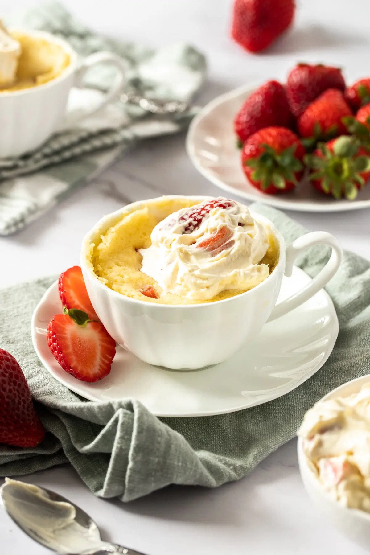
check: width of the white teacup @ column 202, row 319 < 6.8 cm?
no
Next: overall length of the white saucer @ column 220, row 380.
approx. 13.6 cm
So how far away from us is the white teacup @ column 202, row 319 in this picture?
approx. 49.6 cm
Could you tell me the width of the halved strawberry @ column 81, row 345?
approx. 2.8 cm
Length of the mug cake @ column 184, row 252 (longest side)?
approx. 9.3 cm
